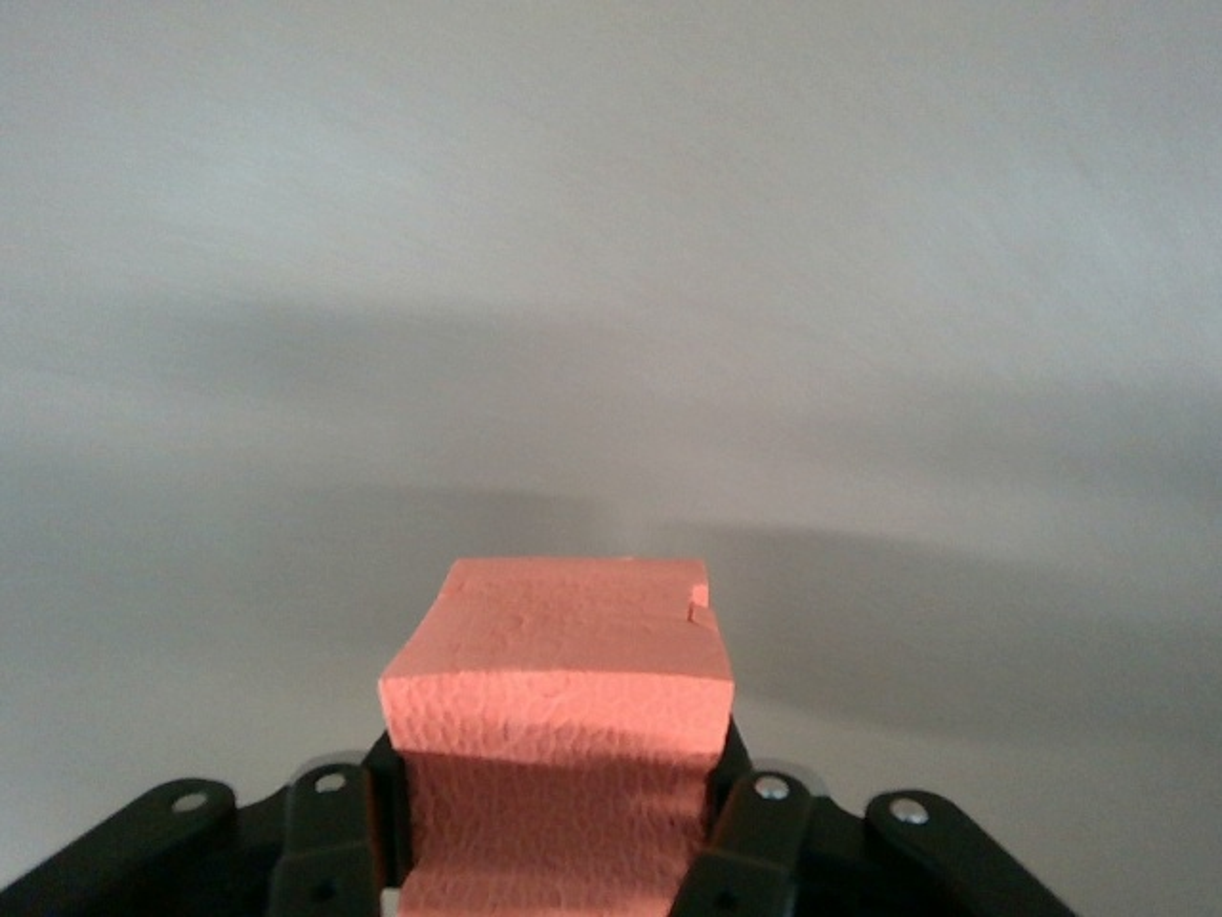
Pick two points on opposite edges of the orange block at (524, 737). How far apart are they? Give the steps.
Real size ≈ 5.7 cm
Edge pixels: (392, 737), (724, 737)
Apparent size = 724 - 392 = 332 px
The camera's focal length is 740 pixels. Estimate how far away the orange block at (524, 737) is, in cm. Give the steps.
Depth = focal length · real size / apparent size = 740 · 5.7 / 332 = 12.7 cm
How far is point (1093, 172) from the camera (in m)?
0.215
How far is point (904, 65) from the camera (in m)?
0.216
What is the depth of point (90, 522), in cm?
29.4
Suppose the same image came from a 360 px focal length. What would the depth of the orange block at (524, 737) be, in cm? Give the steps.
Depth = focal length · real size / apparent size = 360 · 5.7 / 332 = 6.2 cm
